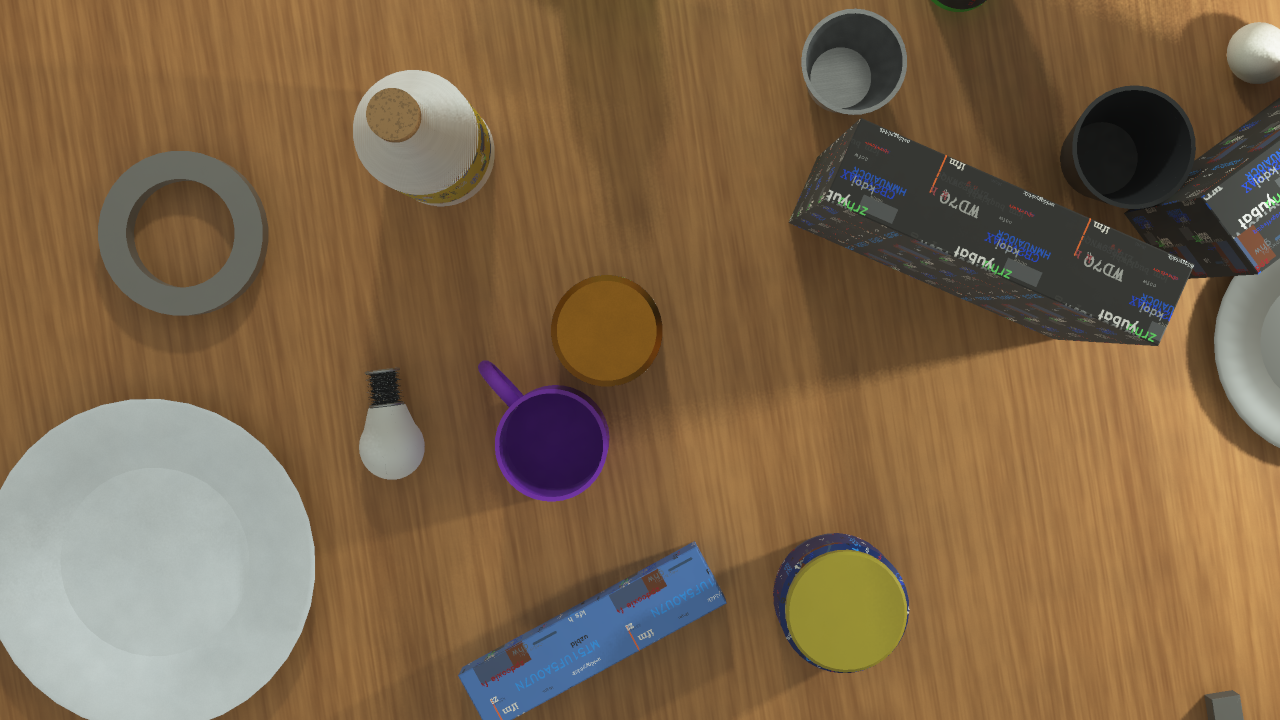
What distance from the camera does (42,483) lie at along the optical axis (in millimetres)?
1534

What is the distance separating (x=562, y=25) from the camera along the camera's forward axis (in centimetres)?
154.1

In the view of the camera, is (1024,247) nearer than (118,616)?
Yes

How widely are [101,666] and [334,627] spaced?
166mm

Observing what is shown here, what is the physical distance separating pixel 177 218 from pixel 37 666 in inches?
13.02

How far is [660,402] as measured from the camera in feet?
5.076

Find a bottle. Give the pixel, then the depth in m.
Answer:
[423, 138], 1.298 m

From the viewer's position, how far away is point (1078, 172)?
1437 millimetres

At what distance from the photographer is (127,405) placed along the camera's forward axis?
1.525 metres

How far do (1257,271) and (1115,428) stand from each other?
244 mm

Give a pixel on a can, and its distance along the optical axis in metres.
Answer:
(606, 330), 1.436 metres

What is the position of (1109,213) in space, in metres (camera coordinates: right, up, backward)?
(0.333, 0.104, -1.544)

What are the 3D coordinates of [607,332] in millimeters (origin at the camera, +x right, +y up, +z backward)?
(-21, 18, -1436)

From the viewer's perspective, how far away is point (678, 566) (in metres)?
1.511

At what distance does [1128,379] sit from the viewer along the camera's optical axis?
5.073 ft

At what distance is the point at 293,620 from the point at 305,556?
0.046 m

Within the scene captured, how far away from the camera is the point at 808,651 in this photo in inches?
57.31

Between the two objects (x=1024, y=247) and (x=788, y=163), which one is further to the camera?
(x=788, y=163)
